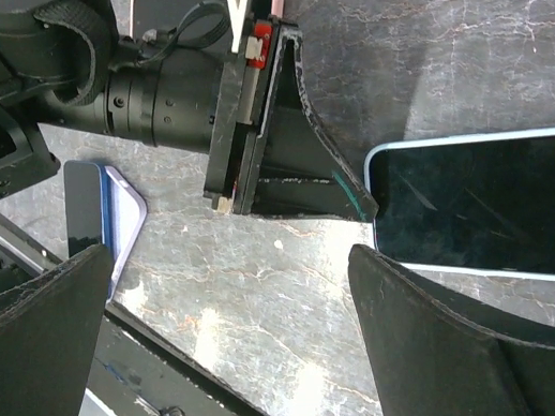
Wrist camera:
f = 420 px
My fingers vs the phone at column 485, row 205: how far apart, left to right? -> 13.6 centimeters to the right
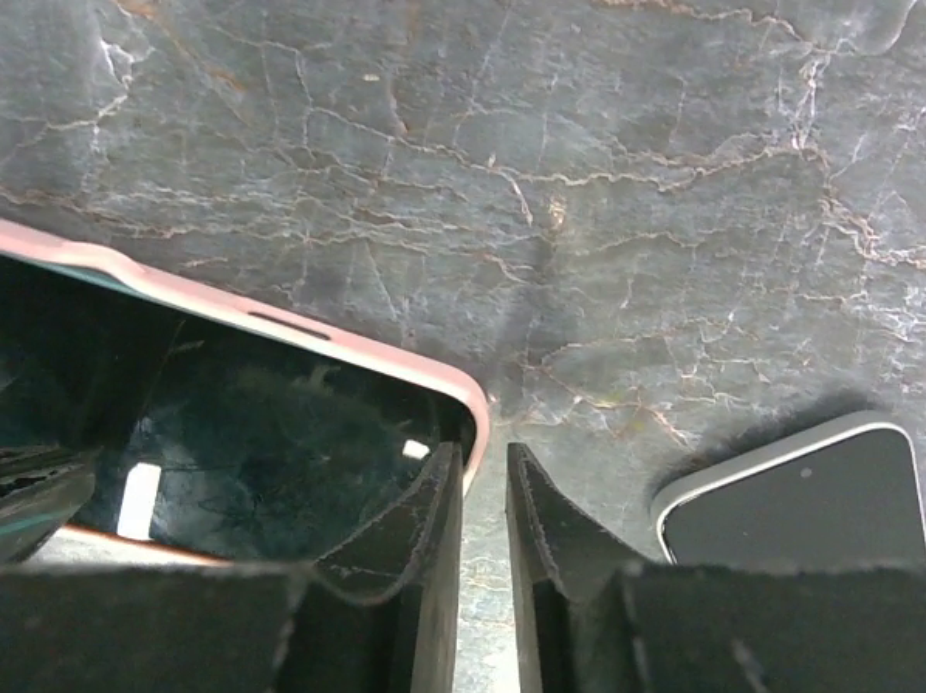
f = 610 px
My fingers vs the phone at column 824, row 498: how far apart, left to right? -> 9.3 centimeters to the right
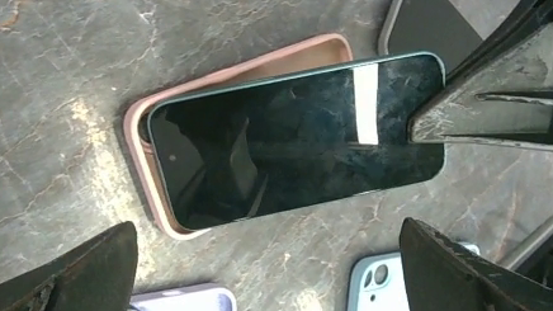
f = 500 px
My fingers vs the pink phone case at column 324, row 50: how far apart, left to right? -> 3.3 centimeters to the right
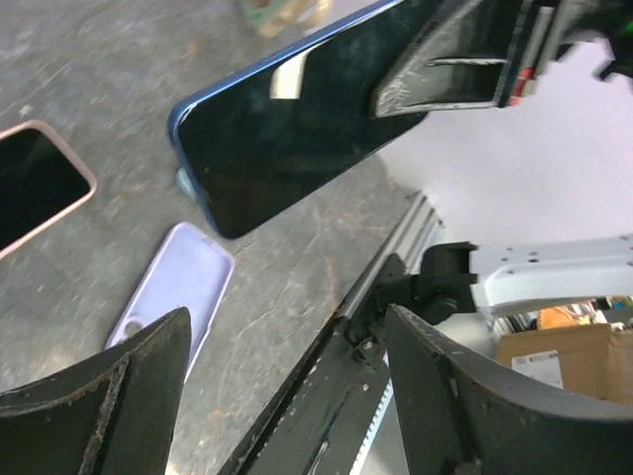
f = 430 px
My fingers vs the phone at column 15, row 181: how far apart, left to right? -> 21.3 centimeters to the left
